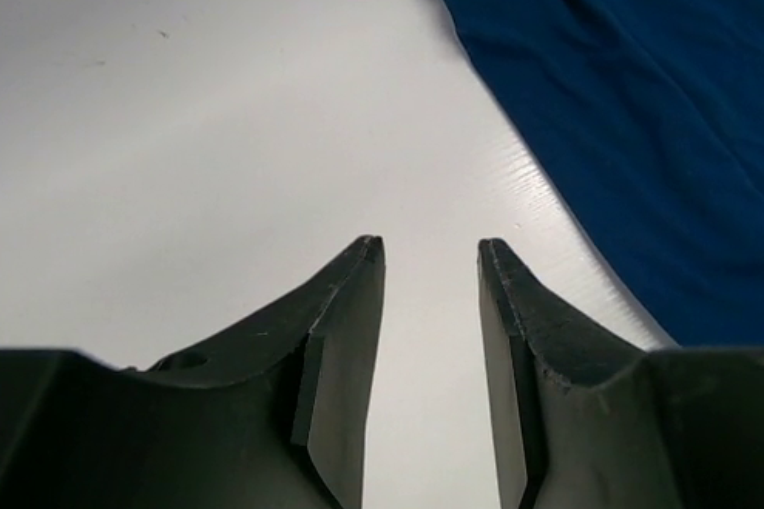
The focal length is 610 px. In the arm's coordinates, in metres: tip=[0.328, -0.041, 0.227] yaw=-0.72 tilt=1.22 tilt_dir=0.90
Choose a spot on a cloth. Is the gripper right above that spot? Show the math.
Cloth: at (712, 155)
Spot straight below the gripper: (492, 328)
Error right in the picture ≈ 0.131 m
Error up in the picture ≈ 0.093 m
Picture right, in the arm's axes = (cos(yaw), sin(yaw)) = (cos(-0.72), sin(-0.72)) = (0.752, -0.659)
Picture up, in the arm's axes = (-sin(yaw), cos(yaw)) = (0.659, 0.752)
Move = error right × picture right + error up × picture up = 0.131 × (0.752, -0.659) + 0.093 × (0.659, 0.752) = (0.160, -0.016) m
Target = tip + move = (0.328, -0.041) + (0.160, -0.016) = (0.488, -0.057) m
Distance to move = √(0.160² + (-0.016)²) = 0.161 m
Lined up (within 0.02 m)? 0.161 ≥ 0.02, so no
